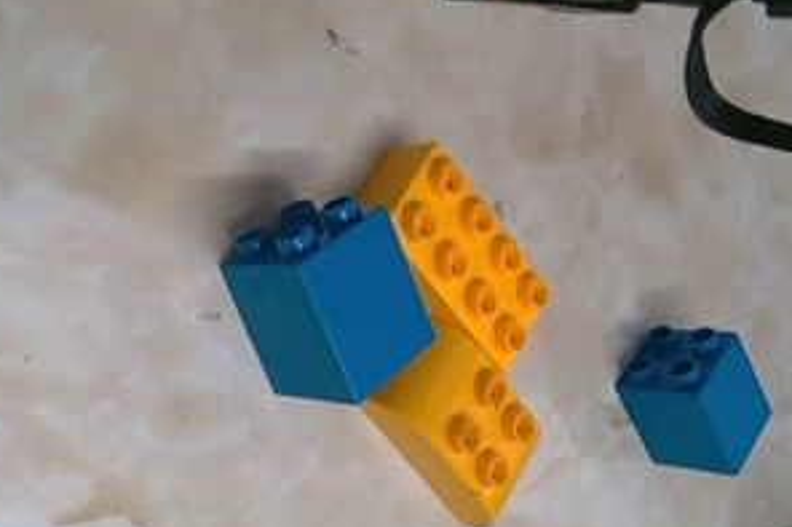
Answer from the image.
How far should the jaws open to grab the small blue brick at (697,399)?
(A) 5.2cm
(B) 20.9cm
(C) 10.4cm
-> A
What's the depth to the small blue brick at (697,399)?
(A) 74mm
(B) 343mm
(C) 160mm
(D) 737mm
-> B
